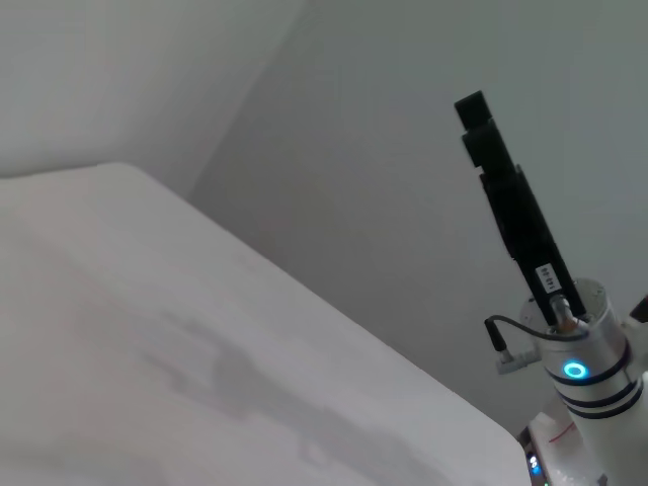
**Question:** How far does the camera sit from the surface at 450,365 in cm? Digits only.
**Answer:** 96.8

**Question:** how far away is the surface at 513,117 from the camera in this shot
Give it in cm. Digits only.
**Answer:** 83.7

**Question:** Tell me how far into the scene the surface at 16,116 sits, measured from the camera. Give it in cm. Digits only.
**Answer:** 51.8

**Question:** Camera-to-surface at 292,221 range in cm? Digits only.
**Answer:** 95.3

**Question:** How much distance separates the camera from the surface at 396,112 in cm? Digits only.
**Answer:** 86.9

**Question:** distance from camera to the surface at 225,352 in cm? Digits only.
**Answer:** 51.6

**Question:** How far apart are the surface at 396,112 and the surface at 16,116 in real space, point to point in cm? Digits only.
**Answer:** 51.0

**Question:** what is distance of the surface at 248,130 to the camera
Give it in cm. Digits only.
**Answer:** 92.7

